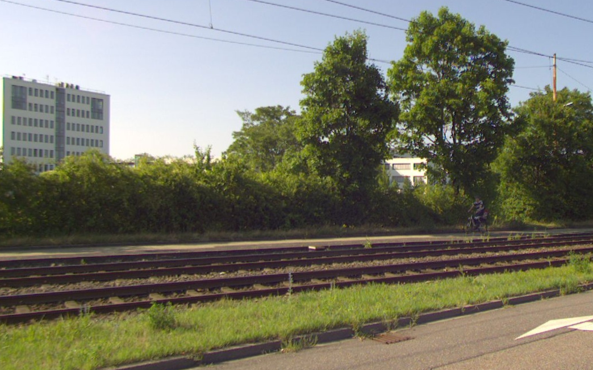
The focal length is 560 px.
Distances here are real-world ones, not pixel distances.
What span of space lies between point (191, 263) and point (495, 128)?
2362 cm

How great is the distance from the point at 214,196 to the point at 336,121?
623 cm

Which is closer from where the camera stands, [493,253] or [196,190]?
[493,253]

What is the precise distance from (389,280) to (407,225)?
1806cm

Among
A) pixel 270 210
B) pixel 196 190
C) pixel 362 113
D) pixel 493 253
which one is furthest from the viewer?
pixel 362 113

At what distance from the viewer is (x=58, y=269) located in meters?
12.6

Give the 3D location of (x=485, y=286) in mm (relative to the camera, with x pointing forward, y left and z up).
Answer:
(9358, -3235, -1665)

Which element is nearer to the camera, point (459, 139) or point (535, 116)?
point (459, 139)

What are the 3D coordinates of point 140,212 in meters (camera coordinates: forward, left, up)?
(21.77, 5.83, -1.01)

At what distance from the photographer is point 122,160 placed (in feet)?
68.3

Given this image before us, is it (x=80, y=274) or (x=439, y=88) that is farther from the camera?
(x=439, y=88)

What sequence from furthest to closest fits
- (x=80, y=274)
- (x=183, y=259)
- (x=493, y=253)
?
(x=493, y=253)
(x=183, y=259)
(x=80, y=274)

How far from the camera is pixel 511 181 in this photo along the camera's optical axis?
124ft

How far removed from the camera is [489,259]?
14914 mm

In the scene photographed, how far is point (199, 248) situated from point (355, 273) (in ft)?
21.7

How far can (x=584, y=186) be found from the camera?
3641 centimetres

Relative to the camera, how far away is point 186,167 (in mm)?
23318

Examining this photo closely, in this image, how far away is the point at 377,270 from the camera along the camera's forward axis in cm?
1276

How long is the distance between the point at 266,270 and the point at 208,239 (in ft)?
30.0

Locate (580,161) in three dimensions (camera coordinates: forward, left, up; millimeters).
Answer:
(36593, -19071, 1543)

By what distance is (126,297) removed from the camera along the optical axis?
970 centimetres

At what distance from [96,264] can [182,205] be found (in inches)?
372

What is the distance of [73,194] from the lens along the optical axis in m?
20.2
